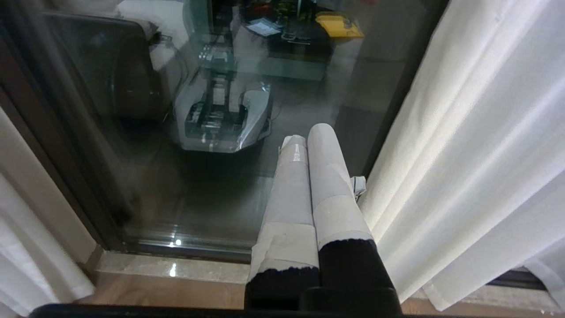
In this image, the depth of the pale stone sill at pixel column 154, row 269 is roughly 1064 millimetres.
The picture puts the point at column 185, row 277 at a depth of 1052 millimetres.
Given the point at column 491, row 123 and the point at column 40, row 118, the farther one from the lens is the point at column 40, row 118.
The picture puts the point at column 63, row 116 at a depth of 703 millimetres.
The z-distance from the camera to the point at column 143, row 235 is 1090 millimetres.
The depth at the point at column 209, row 193 is 898 millimetres.
The real-world distance between the point at column 185, row 277 and the pale stone sill at pixel column 154, row 269 is approximately 121 millimetres.
Relative to the camera, the point at column 448, row 233 sits at a depth of 672 millimetres.
